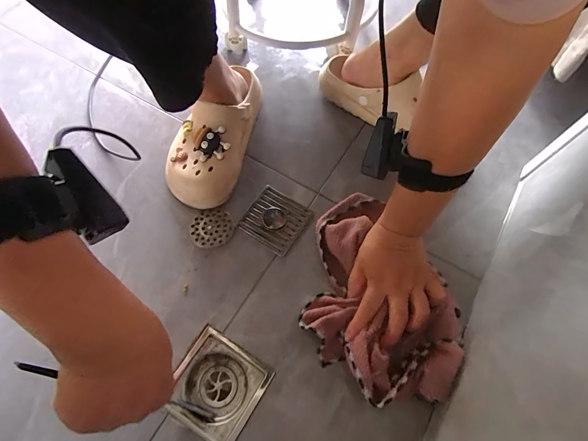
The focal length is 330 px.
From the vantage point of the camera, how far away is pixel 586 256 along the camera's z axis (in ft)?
0.937

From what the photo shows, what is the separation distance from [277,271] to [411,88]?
0.330 meters

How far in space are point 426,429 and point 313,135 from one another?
16.33 inches

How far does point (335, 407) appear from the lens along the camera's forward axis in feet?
1.217

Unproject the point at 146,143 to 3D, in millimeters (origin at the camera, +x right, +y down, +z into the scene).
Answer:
(-234, -122, 509)

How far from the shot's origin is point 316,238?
44.7cm

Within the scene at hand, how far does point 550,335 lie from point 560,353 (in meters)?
0.022

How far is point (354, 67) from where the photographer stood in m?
0.516

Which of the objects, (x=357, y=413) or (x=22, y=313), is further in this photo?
(x=357, y=413)

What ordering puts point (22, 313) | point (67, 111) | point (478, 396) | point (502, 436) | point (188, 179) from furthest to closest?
point (67, 111)
point (188, 179)
point (478, 396)
point (502, 436)
point (22, 313)

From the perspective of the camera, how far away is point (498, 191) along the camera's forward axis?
21.15 inches

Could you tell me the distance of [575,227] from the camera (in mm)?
322

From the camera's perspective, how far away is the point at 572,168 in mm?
392

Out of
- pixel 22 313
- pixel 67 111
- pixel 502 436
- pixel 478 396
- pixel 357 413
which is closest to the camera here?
pixel 22 313

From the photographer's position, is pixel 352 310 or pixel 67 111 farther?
pixel 67 111

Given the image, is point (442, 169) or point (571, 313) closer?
point (571, 313)

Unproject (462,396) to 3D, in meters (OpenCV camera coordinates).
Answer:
(0.162, 0.171, 0.332)

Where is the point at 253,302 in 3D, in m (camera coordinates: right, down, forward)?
(-0.052, 0.103, 0.415)

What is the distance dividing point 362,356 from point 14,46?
79.4 centimetres

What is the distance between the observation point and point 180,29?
0.326m

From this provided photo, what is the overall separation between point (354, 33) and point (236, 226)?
1.195ft

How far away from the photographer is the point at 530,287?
0.333 m

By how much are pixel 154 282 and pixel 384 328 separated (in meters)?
0.288
